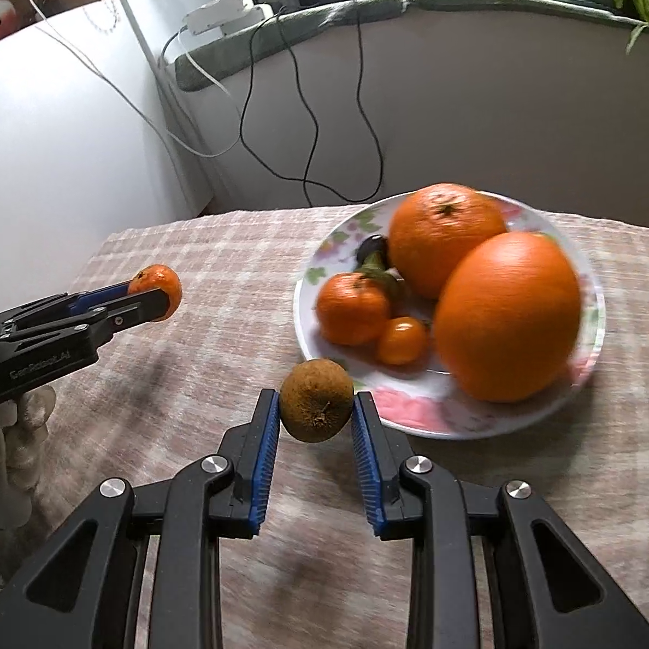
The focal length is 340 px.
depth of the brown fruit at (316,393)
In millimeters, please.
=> Maybe 112 mm.
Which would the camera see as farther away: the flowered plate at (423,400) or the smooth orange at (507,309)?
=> My answer is the flowered plate.
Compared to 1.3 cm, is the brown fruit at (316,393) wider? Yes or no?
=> yes
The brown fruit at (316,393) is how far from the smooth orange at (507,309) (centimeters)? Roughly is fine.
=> They're about 7 cm apart.
